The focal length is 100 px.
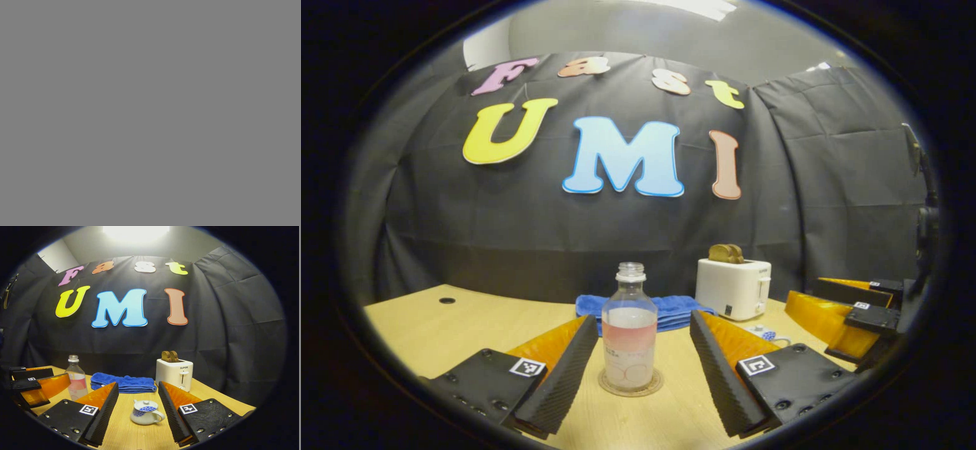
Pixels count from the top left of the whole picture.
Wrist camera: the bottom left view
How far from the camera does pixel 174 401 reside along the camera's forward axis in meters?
0.09

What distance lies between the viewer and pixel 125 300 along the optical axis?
60.2 centimetres

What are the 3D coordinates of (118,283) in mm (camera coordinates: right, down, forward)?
(-227, -491, 640)

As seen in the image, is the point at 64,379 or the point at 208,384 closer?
the point at 64,379

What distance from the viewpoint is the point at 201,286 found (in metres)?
0.69

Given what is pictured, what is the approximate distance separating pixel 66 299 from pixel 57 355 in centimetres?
50.0

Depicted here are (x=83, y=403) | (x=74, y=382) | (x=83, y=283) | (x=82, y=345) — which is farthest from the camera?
(x=83, y=283)

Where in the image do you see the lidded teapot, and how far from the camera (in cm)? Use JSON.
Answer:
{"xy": [146, 412], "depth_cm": 16.9}

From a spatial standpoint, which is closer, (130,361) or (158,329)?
(130,361)

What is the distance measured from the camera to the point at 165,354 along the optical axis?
0.48 meters

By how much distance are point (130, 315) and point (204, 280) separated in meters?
0.79

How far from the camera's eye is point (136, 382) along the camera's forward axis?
0.45m

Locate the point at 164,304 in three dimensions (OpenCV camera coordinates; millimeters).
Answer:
(107, -264, 649)

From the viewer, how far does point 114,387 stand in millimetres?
118

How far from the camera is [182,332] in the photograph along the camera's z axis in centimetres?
66.1

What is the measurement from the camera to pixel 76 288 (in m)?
0.57

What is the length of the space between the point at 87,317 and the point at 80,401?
642 millimetres

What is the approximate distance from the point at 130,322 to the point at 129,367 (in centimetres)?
30.7
